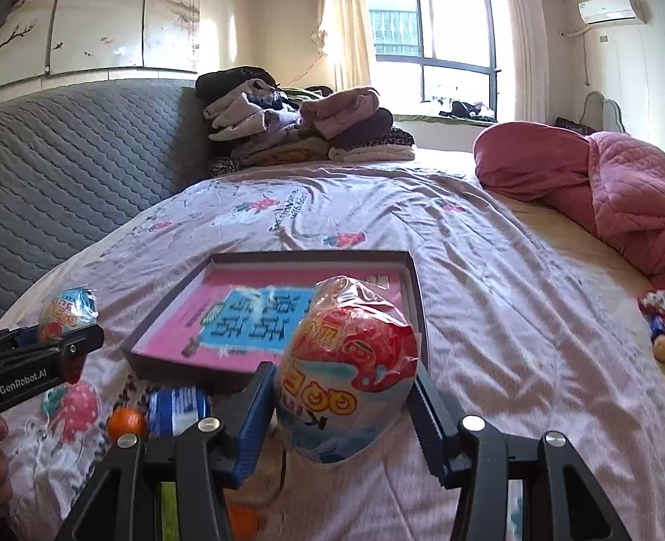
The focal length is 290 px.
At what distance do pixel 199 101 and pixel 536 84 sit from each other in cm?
291.1

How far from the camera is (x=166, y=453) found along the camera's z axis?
59mm

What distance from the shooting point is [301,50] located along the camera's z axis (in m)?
2.199

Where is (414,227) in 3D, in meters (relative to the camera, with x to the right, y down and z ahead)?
(0.153, -0.082, 0.524)

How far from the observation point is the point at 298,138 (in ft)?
4.246

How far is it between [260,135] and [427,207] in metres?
0.992

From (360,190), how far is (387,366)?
0.685 m

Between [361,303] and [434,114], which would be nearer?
[361,303]

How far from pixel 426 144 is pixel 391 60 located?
1241 millimetres

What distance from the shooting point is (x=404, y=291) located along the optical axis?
1.131 feet

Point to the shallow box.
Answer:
[414, 287]

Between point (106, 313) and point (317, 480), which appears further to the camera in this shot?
point (106, 313)

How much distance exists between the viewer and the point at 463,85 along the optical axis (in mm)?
2718

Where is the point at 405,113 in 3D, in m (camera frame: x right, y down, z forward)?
(0.716, -1.606, 2.590)

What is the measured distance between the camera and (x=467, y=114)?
2.488 m

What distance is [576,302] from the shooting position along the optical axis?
284 millimetres

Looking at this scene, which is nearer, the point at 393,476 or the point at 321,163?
the point at 393,476

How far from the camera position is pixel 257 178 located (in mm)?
950
